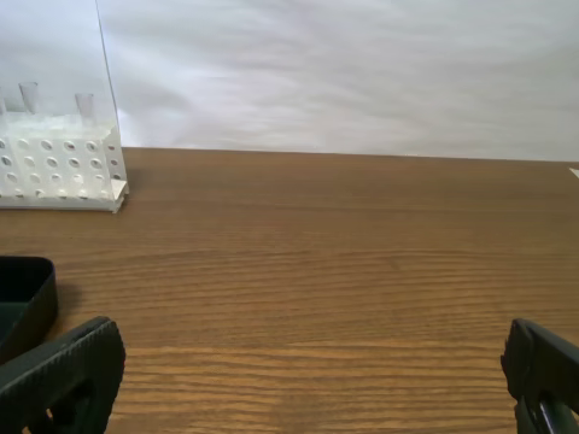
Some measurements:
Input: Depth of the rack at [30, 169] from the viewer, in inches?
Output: 16.9 in, roughly.
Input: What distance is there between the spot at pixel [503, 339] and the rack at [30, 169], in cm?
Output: About 48.9 cm apart.
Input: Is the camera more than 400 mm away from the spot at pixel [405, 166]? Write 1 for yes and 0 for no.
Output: 1
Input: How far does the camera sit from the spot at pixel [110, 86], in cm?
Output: Around 56.8 cm.
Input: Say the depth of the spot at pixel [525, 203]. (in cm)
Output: Its depth is about 52.7 cm.
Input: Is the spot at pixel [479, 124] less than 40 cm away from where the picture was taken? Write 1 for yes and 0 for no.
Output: 0
